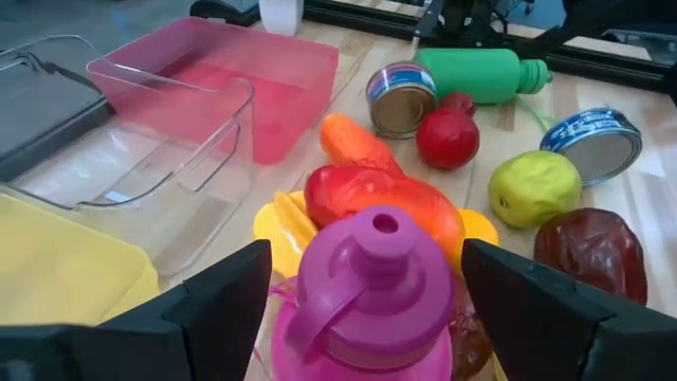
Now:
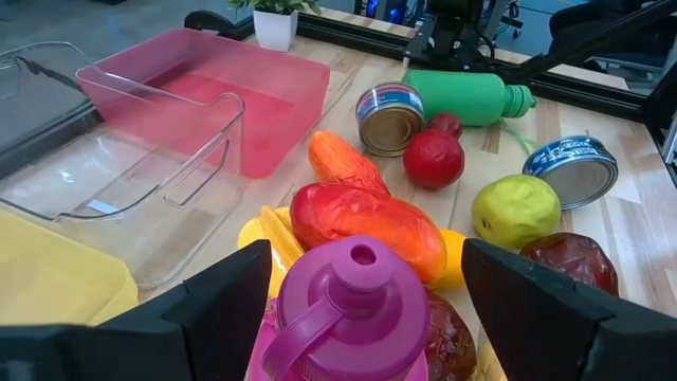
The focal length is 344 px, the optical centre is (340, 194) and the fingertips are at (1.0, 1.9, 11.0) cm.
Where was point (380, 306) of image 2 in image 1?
[403, 277]
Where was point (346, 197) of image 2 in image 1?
[360, 177]
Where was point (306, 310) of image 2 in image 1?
[328, 282]
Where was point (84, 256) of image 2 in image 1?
[103, 244]
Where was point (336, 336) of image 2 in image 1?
[359, 307]
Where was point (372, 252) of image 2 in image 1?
[394, 220]
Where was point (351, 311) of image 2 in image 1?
[374, 282]
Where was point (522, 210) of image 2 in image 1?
[540, 186]
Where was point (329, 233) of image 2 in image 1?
[344, 214]
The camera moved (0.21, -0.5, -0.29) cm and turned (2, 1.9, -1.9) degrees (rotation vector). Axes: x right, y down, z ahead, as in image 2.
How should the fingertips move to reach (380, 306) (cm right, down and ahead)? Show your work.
In image 1: (403, 277)
Lens distortion: small
With the camera's turn undone = (403, 277) rotated by (-2, -1.9, 1.9) degrees = (389, 291)
Disparity in y = 291 - 306 = -15 px
Pixels from centre = 291 - 194 = 97 px
Depth = (focal length * move down - pixels from centre * move ahead) / disparity = (344 * (-0.5) - 97 * (-0.29)) / (-15) = (-172 - (-28.13)) / (-15) = -143.87 / (-15) = 9.6 cm
Right of the camera = (x - centre x) * depth / focal length = (380 - 340) * 9.6 / 344 = 1.1 cm
Down from the camera = (y - centre y) * depth / focal length = (306 - 194) * 9.6 / 344 = 3.1 cm
From the fingertips = (right, down, depth) - fingertips = (1.1, 3.1, 9.6) - (1.0, 1.9, 11.0) = (0.1, 1.2, -1.4) cm
Would closing now pinch that exact spot? yes
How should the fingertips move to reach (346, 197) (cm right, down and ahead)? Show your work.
In image 1: (360, 177)
Lens distortion: small
With the camera's turn undone = (360, 177) rotated by (-2, -1.9, 1.9) degrees = (349, 190)
Disparity in y = 190 - 197 = -7 px, too small to triangulate
Depth: about 24.0 cm
Right of the camera = (x - centre x) * depth / focal length = (346 - 340) * 24.0 / 344 = 0.4 cm
Down from the camera = (y - centre y) * depth / focal length = (197 - 194) * 24.0 / 344 = 0.2 cm
From the fingertips = (right, down, depth) - fingertips = (0.4, 0.2, 24.0) - (1.0, 1.9, 11.0) = (-0.6, -1.7, 13.0) cm
Would closing now pinch that exact spot? no
